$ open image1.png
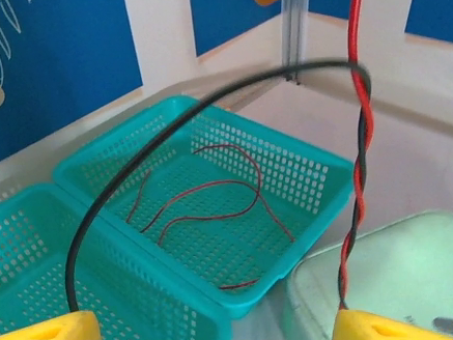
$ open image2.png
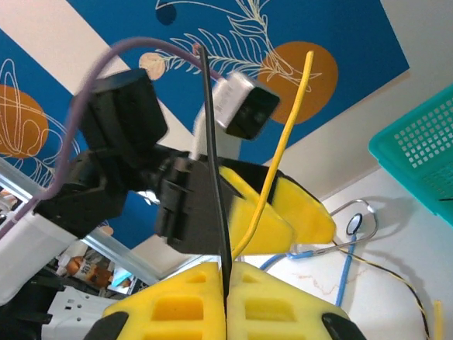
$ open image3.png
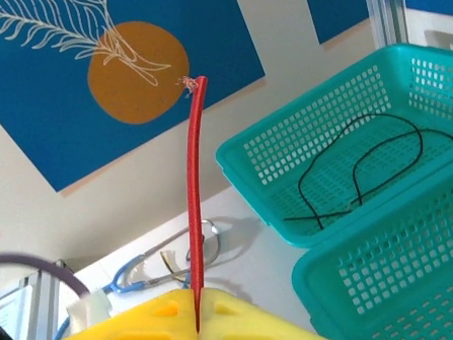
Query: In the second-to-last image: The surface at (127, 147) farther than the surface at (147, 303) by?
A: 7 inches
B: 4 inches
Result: A
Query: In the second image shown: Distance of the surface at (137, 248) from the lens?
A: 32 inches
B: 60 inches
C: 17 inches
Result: A
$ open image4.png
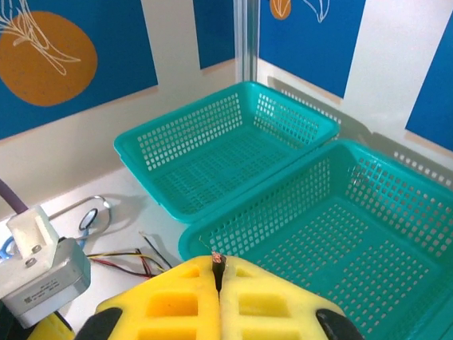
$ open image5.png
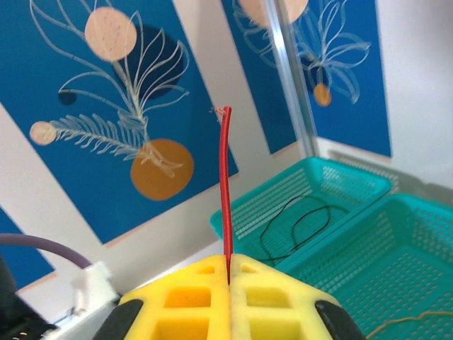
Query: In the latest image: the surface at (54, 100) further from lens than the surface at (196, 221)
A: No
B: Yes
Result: A
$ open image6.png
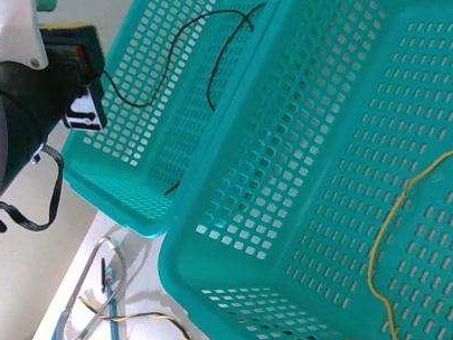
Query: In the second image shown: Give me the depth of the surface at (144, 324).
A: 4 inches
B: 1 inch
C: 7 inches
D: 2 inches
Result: D
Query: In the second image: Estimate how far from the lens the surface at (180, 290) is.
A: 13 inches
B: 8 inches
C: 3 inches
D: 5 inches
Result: C
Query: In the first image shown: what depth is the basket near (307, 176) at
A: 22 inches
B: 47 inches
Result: A
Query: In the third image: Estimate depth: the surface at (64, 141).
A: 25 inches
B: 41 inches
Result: A
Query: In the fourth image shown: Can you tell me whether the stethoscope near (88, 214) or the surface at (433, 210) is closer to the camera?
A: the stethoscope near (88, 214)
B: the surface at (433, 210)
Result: B
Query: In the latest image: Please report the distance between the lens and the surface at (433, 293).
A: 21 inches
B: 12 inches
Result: B
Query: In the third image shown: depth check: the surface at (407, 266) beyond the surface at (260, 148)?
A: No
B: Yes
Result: A
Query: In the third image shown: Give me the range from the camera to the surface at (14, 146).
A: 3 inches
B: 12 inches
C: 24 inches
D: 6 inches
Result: C
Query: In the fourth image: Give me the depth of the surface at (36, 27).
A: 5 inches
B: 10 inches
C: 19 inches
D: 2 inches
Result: C
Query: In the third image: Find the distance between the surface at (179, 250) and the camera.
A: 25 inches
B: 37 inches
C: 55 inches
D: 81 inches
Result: A
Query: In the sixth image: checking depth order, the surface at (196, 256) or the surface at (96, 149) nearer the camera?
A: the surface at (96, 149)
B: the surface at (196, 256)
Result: B
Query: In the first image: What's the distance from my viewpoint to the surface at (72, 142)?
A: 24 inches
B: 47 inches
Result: A
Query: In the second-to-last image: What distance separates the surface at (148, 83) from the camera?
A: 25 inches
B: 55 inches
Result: A
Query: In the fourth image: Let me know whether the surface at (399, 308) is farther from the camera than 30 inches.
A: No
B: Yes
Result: A
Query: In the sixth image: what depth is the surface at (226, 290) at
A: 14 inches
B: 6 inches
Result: A
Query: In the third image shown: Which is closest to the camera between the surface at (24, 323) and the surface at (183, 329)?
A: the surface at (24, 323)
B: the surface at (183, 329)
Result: B
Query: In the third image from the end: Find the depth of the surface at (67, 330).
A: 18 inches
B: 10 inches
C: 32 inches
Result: B
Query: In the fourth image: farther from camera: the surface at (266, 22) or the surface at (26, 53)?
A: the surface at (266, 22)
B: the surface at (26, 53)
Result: A
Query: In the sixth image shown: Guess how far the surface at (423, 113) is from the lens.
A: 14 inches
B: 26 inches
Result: A
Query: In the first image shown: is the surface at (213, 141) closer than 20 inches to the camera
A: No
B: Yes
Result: A
